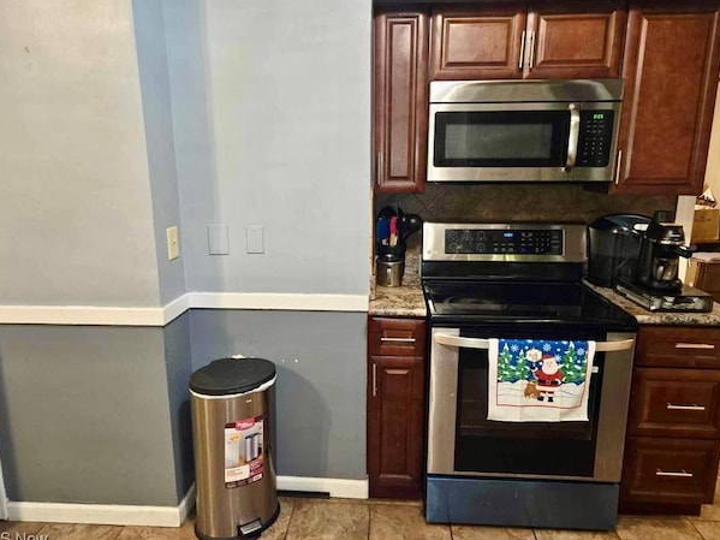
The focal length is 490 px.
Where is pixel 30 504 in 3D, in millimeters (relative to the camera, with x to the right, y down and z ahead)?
(-1322, 940, 1966)

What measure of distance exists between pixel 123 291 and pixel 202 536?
3.24ft

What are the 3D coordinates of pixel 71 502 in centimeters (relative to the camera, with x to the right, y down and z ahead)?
(-116, 93, 197)

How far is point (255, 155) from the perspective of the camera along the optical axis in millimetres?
1862

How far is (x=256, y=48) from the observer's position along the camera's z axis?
1.78m

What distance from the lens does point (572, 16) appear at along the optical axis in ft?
6.25

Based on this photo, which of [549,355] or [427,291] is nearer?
[549,355]

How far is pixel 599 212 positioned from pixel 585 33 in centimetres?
83

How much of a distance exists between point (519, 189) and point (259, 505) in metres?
1.81

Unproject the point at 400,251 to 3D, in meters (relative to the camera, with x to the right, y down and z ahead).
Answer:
(0.19, -0.08, 2.23)

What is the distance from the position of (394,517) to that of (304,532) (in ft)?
1.22

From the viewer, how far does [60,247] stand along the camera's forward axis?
1.74 meters

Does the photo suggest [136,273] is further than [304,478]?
No

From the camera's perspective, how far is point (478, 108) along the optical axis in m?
1.98

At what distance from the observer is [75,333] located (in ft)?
5.96

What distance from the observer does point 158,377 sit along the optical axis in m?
1.84

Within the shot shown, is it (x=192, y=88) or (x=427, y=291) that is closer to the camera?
(x=192, y=88)

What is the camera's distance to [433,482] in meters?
1.95

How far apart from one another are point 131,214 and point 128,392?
683 mm

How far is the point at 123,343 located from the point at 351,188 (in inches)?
40.6

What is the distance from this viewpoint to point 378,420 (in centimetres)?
203
